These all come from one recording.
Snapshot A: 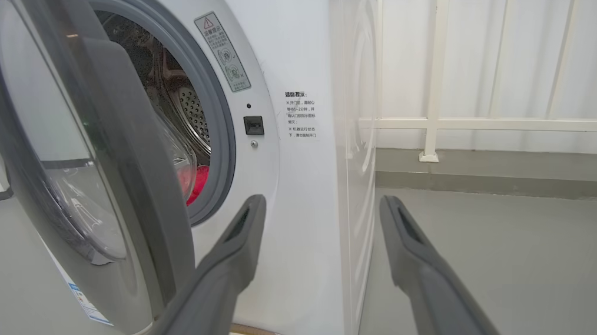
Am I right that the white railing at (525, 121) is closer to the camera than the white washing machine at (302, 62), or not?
No
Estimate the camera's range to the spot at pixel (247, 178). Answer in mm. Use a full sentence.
Looking through the camera, the spot at pixel (247, 178) is about 371 millimetres away.
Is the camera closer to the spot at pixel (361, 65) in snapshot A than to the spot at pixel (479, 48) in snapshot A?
Yes
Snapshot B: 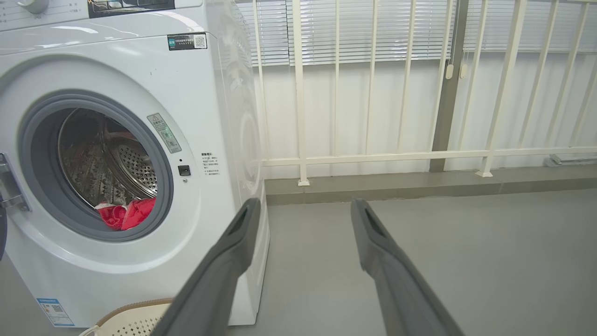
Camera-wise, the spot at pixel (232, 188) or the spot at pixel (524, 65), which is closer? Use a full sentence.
Depth-wise, of the spot at pixel (232, 188) and the spot at pixel (524, 65), the nearer is the spot at pixel (232, 188).
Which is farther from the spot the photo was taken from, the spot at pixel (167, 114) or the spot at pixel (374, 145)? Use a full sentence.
Of the two, the spot at pixel (167, 114) and the spot at pixel (374, 145), the farther is the spot at pixel (374, 145).
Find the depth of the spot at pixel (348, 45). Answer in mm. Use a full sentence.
The distance from the camera to the spot at pixel (348, 45) is 1303 millimetres.
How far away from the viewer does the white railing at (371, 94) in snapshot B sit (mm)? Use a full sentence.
The distance between the lens and the white railing at (371, 94) in snapshot B is 1353 millimetres.
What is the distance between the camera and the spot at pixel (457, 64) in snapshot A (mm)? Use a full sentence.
From the lens, the spot at pixel (457, 64) in snapshot A is about 1167 millimetres away.
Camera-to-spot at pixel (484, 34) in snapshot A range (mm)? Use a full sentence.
The depth of the spot at pixel (484, 34) in snapshot A is 1099 millimetres.
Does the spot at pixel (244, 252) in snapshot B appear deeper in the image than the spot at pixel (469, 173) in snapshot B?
No
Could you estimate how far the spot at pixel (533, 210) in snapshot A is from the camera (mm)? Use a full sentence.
The estimated depth of the spot at pixel (533, 210) in snapshot A from the camera is 919 millimetres.
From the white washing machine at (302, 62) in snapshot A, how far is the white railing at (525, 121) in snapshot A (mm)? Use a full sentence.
Taking depth into account, the white washing machine at (302, 62) in snapshot A and the white railing at (525, 121) in snapshot A are 1155 millimetres apart.
